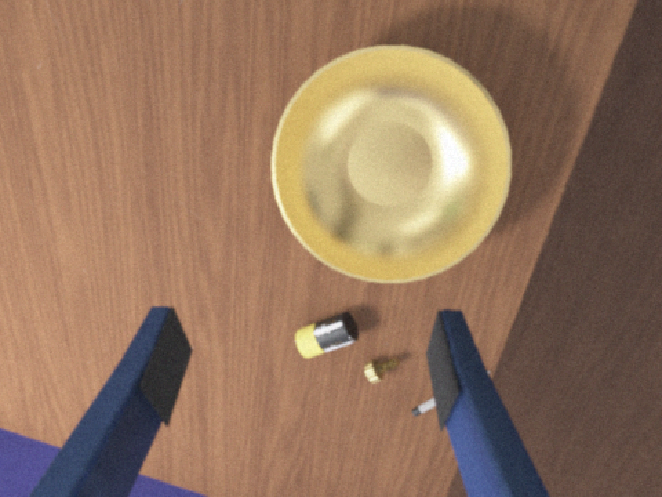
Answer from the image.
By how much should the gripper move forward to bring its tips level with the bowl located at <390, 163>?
Around 24.0 centimetres.
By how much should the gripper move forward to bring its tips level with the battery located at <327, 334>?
Around 16.6 centimetres.
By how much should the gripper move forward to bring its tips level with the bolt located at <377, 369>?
Around 15.5 centimetres.
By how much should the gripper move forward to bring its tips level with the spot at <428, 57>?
Around 22.0 centimetres.
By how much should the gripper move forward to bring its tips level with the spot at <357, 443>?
Around 12.7 centimetres.
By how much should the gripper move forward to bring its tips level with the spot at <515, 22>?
Around 26.3 centimetres.
